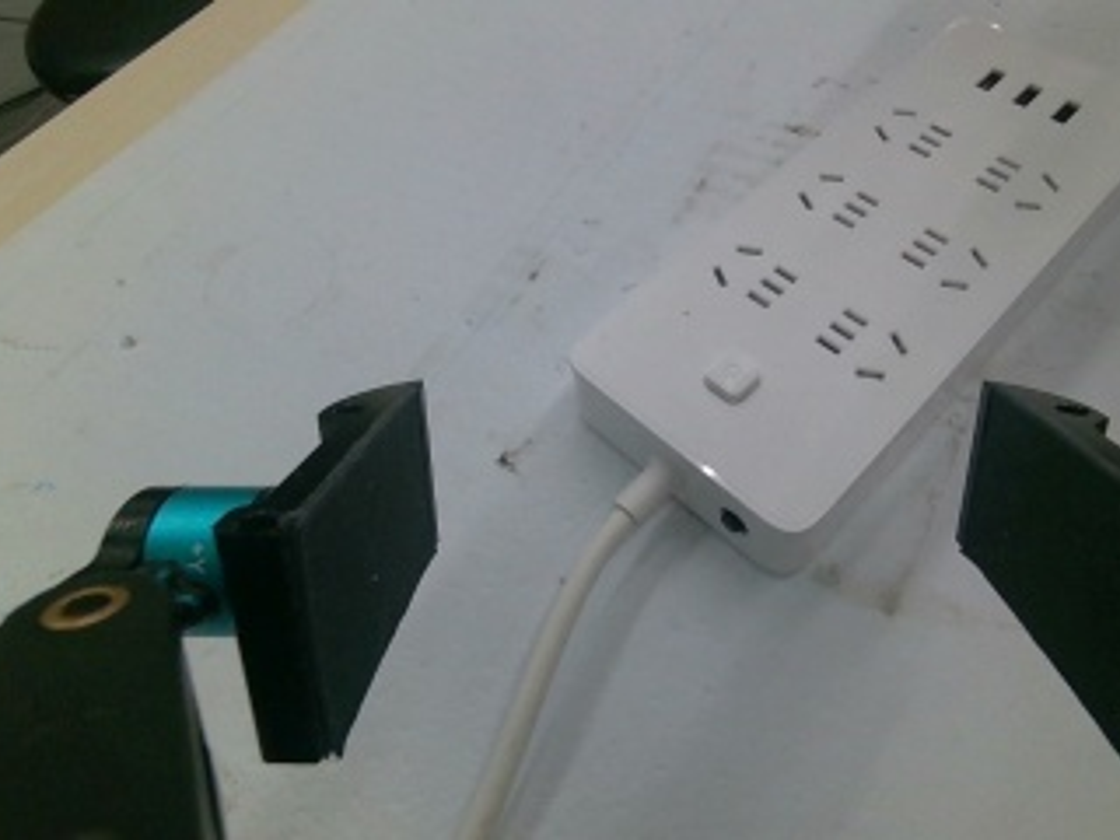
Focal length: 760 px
Looking at the strip @ 866,264, how wide is it? -> Approximately 8.8 cm.
Tell me the distance from the camera to the strip @ 866,264. -> Approximately 22.9 cm.
